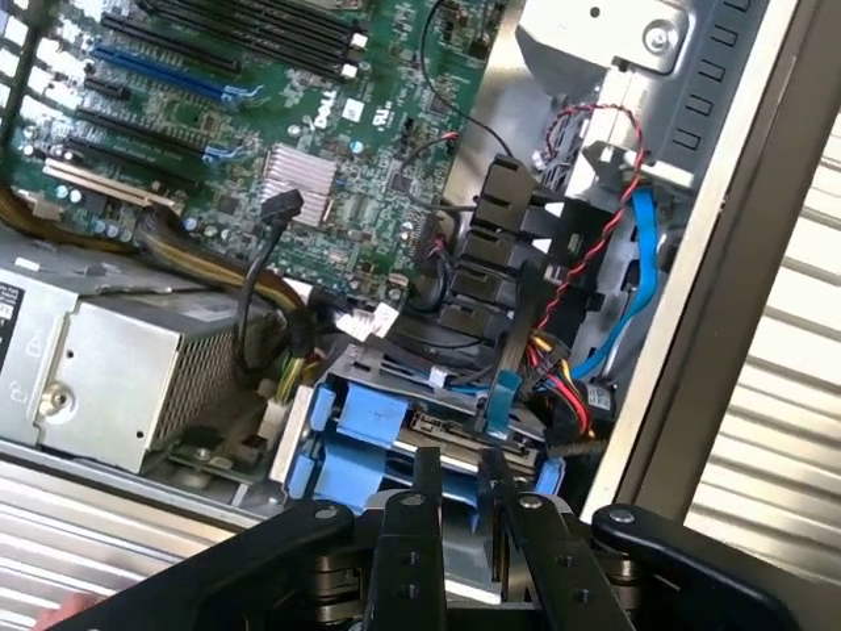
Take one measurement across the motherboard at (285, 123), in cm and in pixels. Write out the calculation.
Real size ~ 28.8 cm
Edges: (32, 60), (451, 165)
Size in the image = sqrt((451 - 32)**2 + (165 - 60)**2) = 432 px
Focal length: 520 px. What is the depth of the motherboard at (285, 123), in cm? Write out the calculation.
Depth = focal length * real size / size in the image = 520 * 28.8 / 432 = 34.7 cm
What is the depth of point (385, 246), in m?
0.359
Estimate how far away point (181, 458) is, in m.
0.237
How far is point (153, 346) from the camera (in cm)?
21.0
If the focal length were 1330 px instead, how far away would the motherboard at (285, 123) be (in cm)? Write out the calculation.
Depth = focal length * real size / size in the image = 1330 * 28.8 / 432 = 88.7 cm
